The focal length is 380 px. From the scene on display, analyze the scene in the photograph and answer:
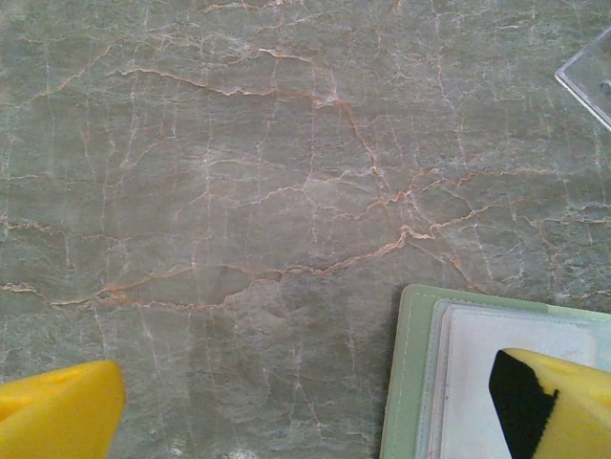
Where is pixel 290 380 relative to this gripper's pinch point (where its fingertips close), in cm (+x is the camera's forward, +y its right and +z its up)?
(5.6, -0.5, -2.5)

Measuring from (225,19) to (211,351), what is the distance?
5.82 inches

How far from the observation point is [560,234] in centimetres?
15.4

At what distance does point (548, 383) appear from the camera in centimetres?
7.2

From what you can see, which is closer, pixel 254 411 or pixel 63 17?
pixel 254 411

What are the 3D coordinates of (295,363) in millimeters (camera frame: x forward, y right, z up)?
(150, -2, -53)

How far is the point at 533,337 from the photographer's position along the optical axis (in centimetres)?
13.9

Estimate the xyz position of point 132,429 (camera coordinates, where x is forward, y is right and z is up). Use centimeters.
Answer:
(14.9, -6.8, -8.0)

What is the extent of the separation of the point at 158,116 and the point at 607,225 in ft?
0.65

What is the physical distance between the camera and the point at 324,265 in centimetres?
15.5

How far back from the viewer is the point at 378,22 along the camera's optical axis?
6.68 inches

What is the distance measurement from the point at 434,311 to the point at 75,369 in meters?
0.12

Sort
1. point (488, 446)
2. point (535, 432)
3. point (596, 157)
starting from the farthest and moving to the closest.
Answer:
point (596, 157)
point (488, 446)
point (535, 432)

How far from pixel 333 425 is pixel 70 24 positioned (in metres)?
0.21

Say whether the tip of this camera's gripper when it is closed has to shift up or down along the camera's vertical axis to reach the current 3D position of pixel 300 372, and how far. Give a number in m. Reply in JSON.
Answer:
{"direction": "down", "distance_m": 0.022}

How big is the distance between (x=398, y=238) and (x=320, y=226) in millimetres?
33

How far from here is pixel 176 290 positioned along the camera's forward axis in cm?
15.6

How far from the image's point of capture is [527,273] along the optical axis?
152mm

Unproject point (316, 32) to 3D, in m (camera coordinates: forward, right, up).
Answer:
(0.170, 0.007, 0.090)

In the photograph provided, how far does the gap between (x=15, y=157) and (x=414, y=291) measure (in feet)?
0.60

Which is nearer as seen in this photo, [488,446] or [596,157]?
[488,446]

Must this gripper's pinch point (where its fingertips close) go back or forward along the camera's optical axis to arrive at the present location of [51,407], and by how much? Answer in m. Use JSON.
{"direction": "back", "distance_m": 0.024}

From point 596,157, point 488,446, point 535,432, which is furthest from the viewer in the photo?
point 596,157

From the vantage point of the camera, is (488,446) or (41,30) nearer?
(488,446)

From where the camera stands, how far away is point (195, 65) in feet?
0.56

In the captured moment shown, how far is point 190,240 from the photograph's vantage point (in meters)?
0.16

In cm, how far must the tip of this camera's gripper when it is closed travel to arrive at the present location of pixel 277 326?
6.0
